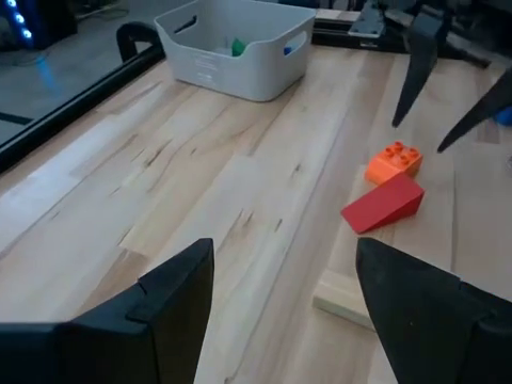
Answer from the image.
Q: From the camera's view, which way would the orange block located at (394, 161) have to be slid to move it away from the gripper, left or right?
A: right
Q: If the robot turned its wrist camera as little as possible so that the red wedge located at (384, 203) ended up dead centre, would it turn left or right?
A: right
